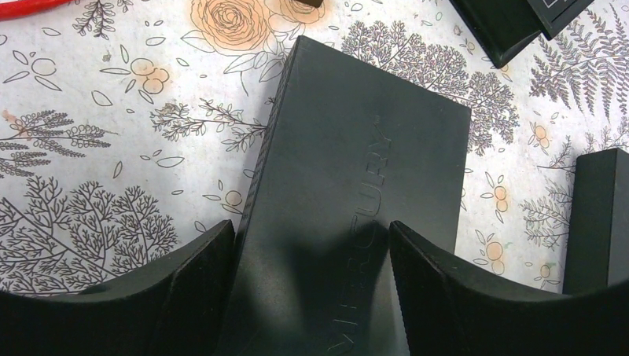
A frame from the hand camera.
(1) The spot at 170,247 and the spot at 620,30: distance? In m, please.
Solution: 0.383 m
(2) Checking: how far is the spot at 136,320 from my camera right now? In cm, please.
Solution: 6.4 cm
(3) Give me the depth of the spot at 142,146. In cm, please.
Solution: 14.7 cm
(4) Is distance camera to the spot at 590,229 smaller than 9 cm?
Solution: Nope
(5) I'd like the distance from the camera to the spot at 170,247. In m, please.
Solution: 0.144 m
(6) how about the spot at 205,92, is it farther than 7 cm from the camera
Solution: Yep
